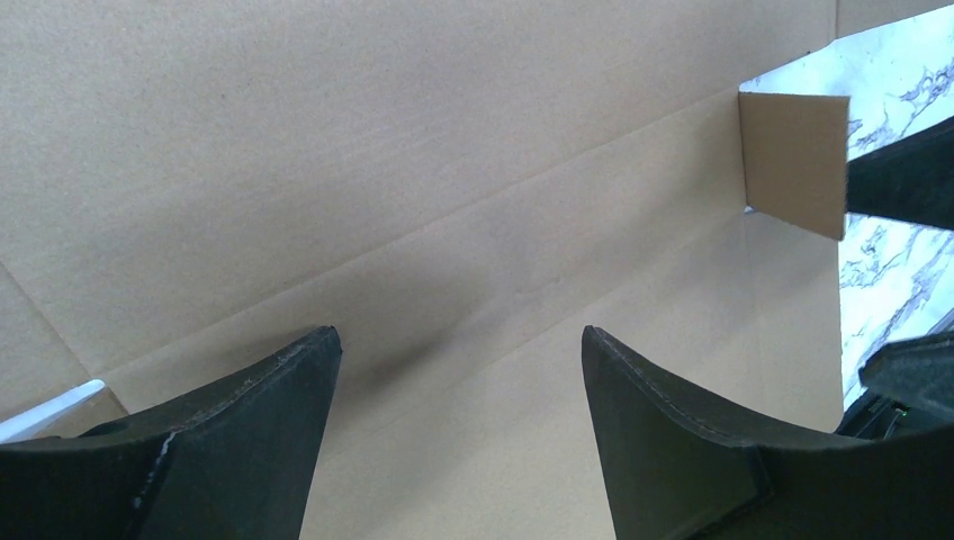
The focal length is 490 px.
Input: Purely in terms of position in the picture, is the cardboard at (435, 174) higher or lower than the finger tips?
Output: The cardboard at (435, 174) is higher in the picture.
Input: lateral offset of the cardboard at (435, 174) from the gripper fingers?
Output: Laterally, the cardboard at (435, 174) lies away from the gripper tips by 0.7 cm left.
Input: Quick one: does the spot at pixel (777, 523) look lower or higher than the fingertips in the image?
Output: The spot at pixel (777, 523) is lower in the image.
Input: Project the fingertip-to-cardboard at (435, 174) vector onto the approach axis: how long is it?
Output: The forward offset of the cardboard at (435, 174) from the gripper's fingertips along the gripper's pointing direction is 4.4 cm.
